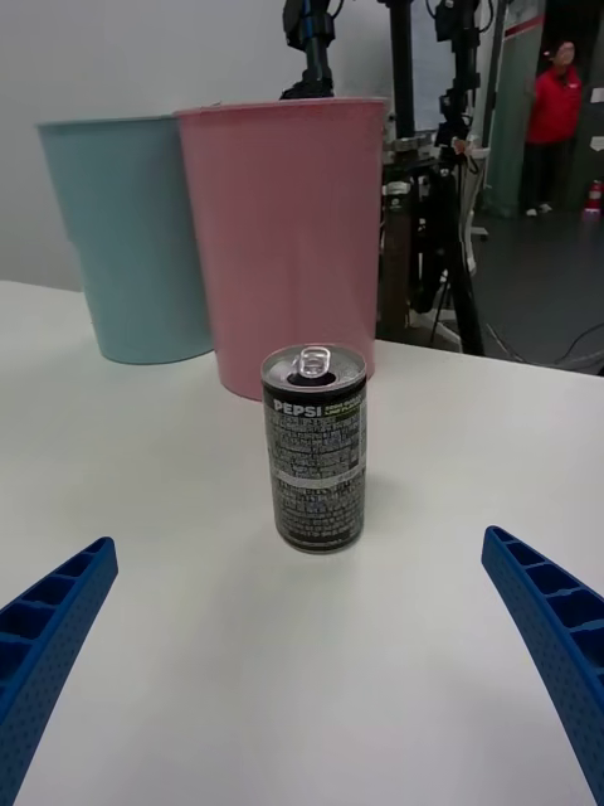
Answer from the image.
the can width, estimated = 5.1cm
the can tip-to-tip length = 11.3cm
